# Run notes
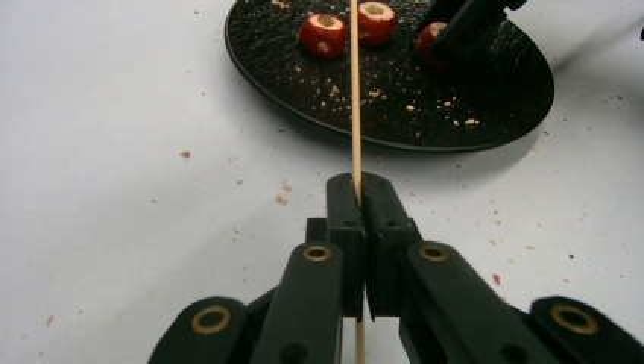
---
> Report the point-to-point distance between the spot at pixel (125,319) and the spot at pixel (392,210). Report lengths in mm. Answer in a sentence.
The spot at pixel (125,319) and the spot at pixel (392,210) are 103 millimetres apart.
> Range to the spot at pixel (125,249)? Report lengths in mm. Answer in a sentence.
From the lens, the spot at pixel (125,249) is about 132 millimetres away.
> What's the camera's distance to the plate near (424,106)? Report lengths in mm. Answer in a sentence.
Along the camera's viewing axis, the plate near (424,106) is 191 millimetres out.
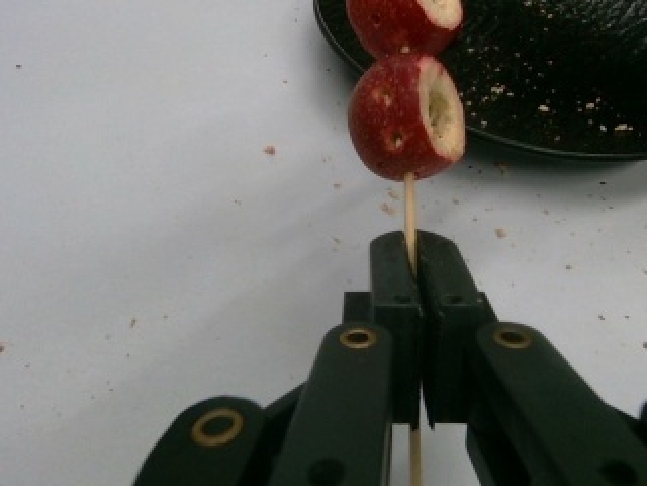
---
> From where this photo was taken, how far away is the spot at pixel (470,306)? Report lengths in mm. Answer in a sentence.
The camera sees the spot at pixel (470,306) at a depth of 72 millimetres.
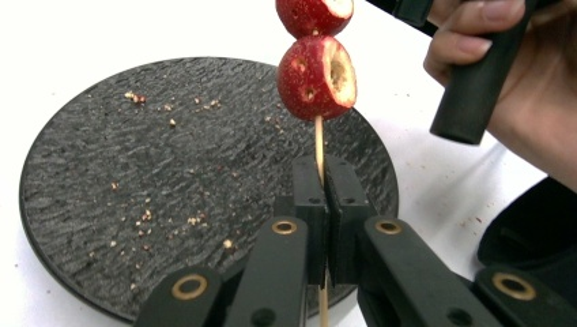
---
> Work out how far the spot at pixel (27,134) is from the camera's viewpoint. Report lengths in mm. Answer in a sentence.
The spot at pixel (27,134) is at a depth of 185 millimetres.
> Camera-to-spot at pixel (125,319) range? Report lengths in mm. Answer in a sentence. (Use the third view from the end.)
The camera sees the spot at pixel (125,319) at a depth of 116 millimetres.
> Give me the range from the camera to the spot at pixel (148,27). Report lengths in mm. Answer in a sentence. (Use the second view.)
Measured from the camera, the spot at pixel (148,27) is 232 millimetres away.
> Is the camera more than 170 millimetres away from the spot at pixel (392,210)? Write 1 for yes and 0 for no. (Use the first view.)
0
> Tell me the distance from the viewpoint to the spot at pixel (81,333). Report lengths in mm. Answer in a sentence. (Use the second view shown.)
The camera depth at the spot at pixel (81,333) is 135 millimetres.
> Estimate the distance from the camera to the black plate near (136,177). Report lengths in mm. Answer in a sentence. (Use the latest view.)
From the lens, the black plate near (136,177) is about 166 millimetres away.
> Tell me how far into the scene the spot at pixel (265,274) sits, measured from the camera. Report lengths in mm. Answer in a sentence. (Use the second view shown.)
The spot at pixel (265,274) has a depth from the camera of 148 millimetres.
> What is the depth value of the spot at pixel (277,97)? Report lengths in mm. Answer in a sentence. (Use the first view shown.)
Along the camera's viewing axis, the spot at pixel (277,97) is 162 millimetres out.
